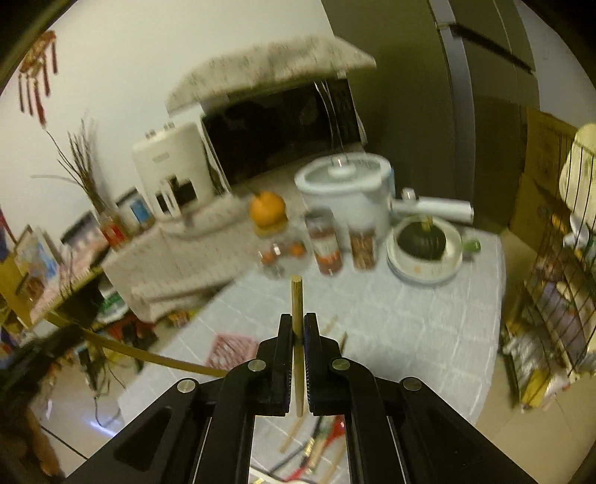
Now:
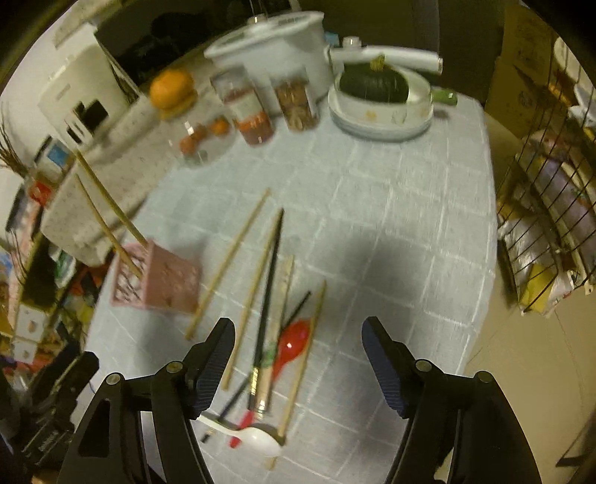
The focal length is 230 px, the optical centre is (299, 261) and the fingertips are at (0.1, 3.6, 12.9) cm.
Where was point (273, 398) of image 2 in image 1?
[321, 461]
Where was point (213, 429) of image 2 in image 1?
[260, 481]
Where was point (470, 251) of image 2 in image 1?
[473, 368]
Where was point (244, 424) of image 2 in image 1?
[291, 478]
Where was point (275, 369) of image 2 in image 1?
[327, 441]
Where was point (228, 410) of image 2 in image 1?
[279, 468]
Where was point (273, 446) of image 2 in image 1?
out of view
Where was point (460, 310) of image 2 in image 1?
[462, 408]
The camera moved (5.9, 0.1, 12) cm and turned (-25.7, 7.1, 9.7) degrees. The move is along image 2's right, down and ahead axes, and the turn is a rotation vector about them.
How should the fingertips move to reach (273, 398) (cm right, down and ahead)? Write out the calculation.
Match in image 1: (321, 461)
Lens distortion: too large to triangulate
Depth ≈ 21.7 cm
Right of the camera ≈ -2.8 cm
Down from the camera ≈ 14.8 cm
From the fingertips = (right, down, depth) - fingertips = (-2.8, 14.8, 21.7) - (0.1, 3.6, 12.9) = (-2.9, 11.2, 8.8) cm
Between the fingers? no
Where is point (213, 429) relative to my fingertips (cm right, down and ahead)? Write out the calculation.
Match in image 1: (260, 481)
Lens distortion: too large to triangulate
Depth ≈ 21.6 cm
Right of the camera ≈ -10.8 cm
Down from the camera ≈ 21.1 cm
From the fingertips = (right, down, depth) - fingertips = (-10.8, 21.1, 21.6) - (0.1, 3.6, 12.9) = (-10.9, 17.5, 8.7) cm
Between the fingers? no
